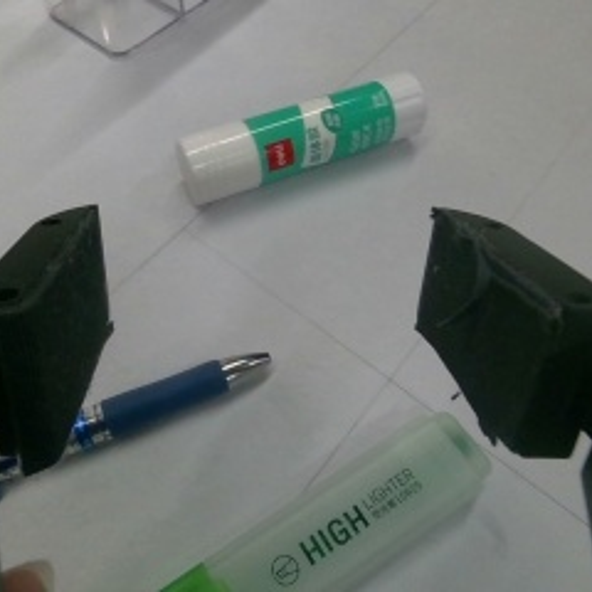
<question>The glue stick at pixel column 250, row 154 narrower than 0.01 m? Return a boolean.</question>
<answer>false</answer>
<question>To put the glue stick at pixel column 250, row 154 at the highlighter at pixel column 339, row 531, which way in the frame must it move? Answer with up or down.</question>
<answer>down</answer>
<question>What horizontal direction, left or right, takes the highlighter at pixel column 339, row 531 to the glue stick at pixel column 250, row 154 in this picture?</question>
<answer>left</answer>
